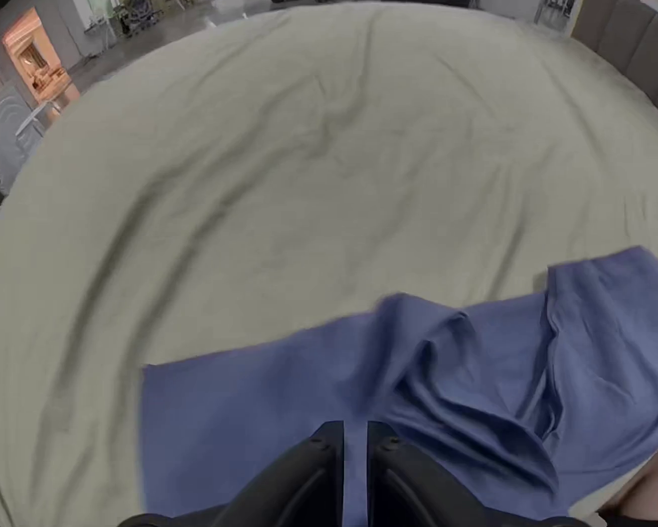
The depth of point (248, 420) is 14.6 cm.
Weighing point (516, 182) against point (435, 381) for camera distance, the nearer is point (435, 381).
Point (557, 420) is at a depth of 11.9 cm.
